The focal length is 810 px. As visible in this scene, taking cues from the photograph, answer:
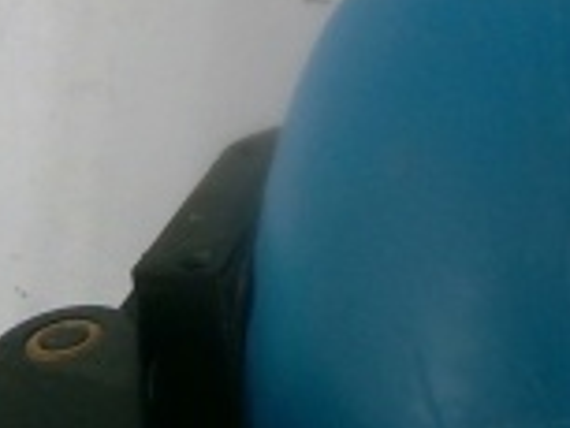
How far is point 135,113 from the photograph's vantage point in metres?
0.230

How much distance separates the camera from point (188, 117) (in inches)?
8.94

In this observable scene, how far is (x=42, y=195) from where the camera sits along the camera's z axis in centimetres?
24.5

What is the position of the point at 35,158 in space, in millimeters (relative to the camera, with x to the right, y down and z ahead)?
(-67, -16, 242)

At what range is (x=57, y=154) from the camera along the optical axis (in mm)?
240

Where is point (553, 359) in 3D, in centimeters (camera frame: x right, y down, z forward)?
(2.0, 1.1, 6.0)

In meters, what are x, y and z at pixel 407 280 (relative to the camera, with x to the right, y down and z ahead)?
(0.010, 0.006, 0.067)

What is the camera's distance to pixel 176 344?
82mm

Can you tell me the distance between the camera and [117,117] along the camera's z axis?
0.232 metres

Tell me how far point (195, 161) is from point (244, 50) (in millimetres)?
34

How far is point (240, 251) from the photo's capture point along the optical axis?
0.277 ft

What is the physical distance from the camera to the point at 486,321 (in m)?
0.063

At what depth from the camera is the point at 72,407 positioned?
0.234ft
